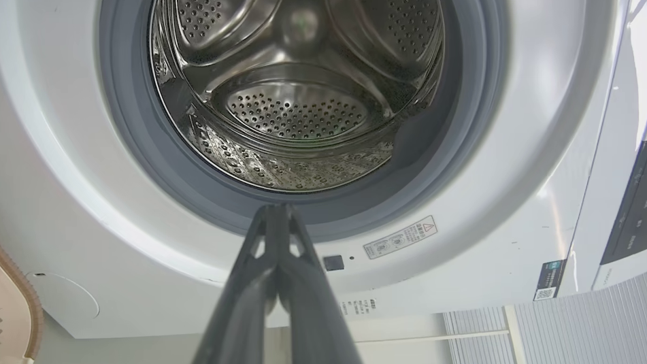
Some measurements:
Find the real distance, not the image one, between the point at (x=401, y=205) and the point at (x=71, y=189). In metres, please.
0.353 metres
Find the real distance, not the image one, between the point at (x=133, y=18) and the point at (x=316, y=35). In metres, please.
0.417 metres
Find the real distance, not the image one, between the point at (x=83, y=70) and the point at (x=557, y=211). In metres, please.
0.470 metres
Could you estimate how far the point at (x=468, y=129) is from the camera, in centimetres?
31.8 centimetres
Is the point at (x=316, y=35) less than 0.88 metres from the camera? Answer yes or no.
Yes
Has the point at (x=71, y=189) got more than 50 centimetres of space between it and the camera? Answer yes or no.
No
